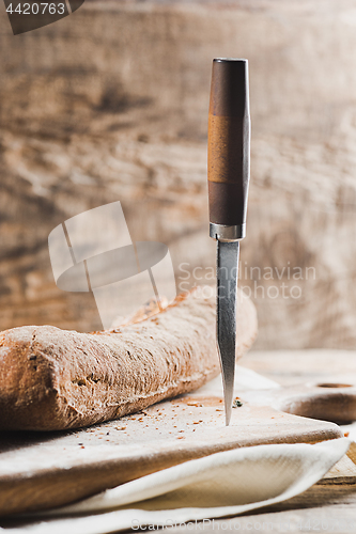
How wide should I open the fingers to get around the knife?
Close to 2.3 cm.
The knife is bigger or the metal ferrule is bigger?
The knife is the bigger object.
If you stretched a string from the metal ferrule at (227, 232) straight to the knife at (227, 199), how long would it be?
My estimate is 2.1 cm.
